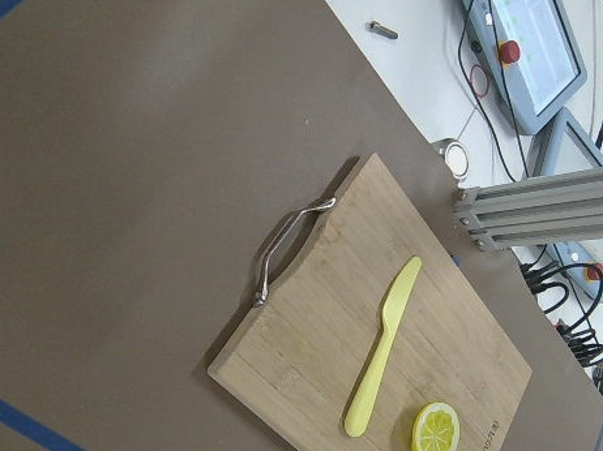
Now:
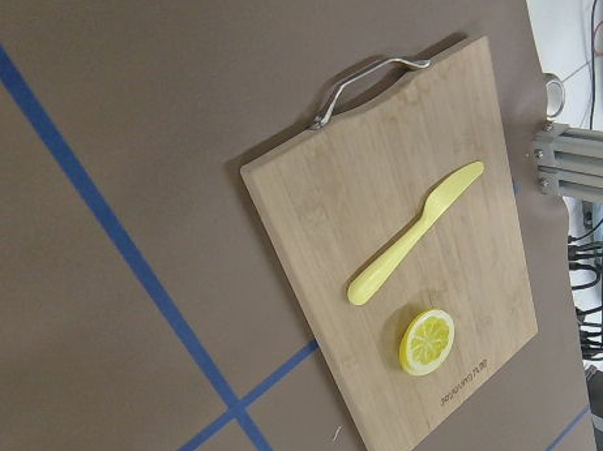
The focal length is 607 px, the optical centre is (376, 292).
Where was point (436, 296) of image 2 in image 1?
[426, 389]
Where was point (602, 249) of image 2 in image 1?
[561, 263]
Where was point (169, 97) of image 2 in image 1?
[118, 344]
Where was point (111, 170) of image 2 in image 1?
[91, 431]
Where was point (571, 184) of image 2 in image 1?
[503, 236]
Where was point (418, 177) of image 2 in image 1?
[366, 298]
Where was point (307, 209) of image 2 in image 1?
[279, 377]
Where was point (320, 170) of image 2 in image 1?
[276, 338]
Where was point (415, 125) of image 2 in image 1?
[345, 257]
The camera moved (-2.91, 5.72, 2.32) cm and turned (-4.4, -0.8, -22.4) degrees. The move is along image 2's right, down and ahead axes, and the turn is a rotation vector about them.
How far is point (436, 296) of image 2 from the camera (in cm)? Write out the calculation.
Match in image 1: (426, 389)
Lens distortion: small
Without the rotation = (426, 389) rotated by (4.4, 0.8, 22.4) degrees = (402, 356)
Shift in y = 356 - 296 = 60 px
Pixels from centre = 356 - 292 = 64 px
Depth = (focal length * move down - pixels from centre * move ahead) / shift = (607 * 5.72 - 64 * 2.32) / 60 = (3472.04 - 148.48) / 60 = 3323.56 / 60 = 55.4 cm
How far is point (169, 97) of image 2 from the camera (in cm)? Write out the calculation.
Match in image 1: (118, 344)
Lens distortion: small
Without the rotation = (118, 344) rotated by (4.4, 0.8, 22.4) degrees = (136, 198)
Shift in y = 198 - 97 = 101 px
Pixels from centre = 198 - 292 = -94 px
Depth = (focal length * move down - pixels from centre * move ahead) / shift = (607 * 5.72 - (-94) * 2.32) / 101 = (3472.04 - (-218.08)) / 101 = 3690.12 / 101 = 36.5 cm
